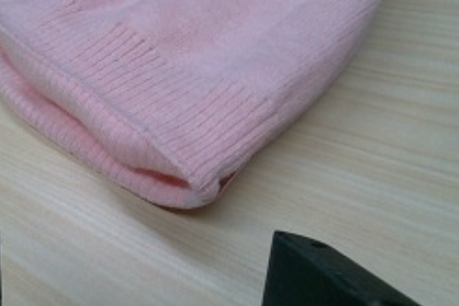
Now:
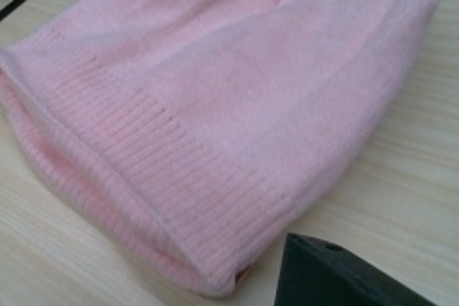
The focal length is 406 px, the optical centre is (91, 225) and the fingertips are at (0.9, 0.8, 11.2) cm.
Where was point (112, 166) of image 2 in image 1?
[92, 90]
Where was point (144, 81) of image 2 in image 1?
[123, 15]
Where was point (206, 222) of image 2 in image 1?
[187, 130]
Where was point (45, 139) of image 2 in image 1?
[25, 79]
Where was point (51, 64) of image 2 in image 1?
[30, 9]
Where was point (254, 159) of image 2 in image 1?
[235, 72]
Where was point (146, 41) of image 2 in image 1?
out of view
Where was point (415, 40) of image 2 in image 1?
out of view
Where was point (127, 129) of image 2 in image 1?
[107, 59]
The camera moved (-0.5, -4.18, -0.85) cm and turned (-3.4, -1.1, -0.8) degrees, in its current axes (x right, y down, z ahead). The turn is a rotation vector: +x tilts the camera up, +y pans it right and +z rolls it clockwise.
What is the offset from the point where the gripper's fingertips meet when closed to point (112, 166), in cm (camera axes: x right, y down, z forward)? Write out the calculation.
Same point in image 1: (92, 90)
Lens distortion: small
With the camera's turn undone = (92, 90) rotated by (3.4, 1.1, 0.8) degrees = (102, 63)
Disparity in y = 63 - 166 = -103 px
Pixels from centre = 63 - 225 = -162 px
Depth = (focal length × move down - pixels from centre × move ahead) / disparity = (406 × (-4.18) - (-162) × (-0.85)) / (-103) = (-1697.08 - 137.7) / (-103) = -1834.78 / (-103) = 17.8 cm
Right of the camera = (x - centre x) × depth / focal length = (112 - 91) × 17.8 / 406 = 0.9 cm
Down from the camera = (y - centre y) × depth / focal length = (166 - 225) × 17.8 / 406 = -2.6 cm
From the fingertips = (right, down, depth) - fingertips = (0.9, -2.6, 17.8) - (0.9, 0.8, 11.2) = (0.0, -3.4, 6.6) cm
If I closed now, would that point be between the fingertips? no
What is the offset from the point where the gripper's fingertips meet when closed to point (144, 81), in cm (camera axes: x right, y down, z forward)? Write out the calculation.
Same point in image 1: (123, 15)
Lens distortion: small
With the camera's turn undone = (123, 15) rotated by (3.4, 1.1, 0.8) degrees = (135, -16)
Disparity in y = -16 - 81 = -97 px
Pixels from centre = -16 - 225 = -241 px
Depth = (focal length × move down - pixels from centre × move ahead) / disparity = (406 × (-4.18) - (-241) × (-0.85)) / (-97) = (-1697.08 - 204.85) / (-97) = -1901.93 / (-97) = 19.6 cm
Right of the camera = (x - centre x) × depth / focal length = (144 - 91) × 19.6 / 406 = 2.6 cm
Down from the camera = (y - centre y) × depth / focal length = (81 - 225) × 19.6 / 406 = -7.0 cm
From the fingertips = (right, down, depth) - fingertips = (2.6, -7.0, 19.6) - (0.9, 0.8, 11.2) = (1.7, -7.8, 8.4) cm
If I closed now, would that point be between the fingertips? no
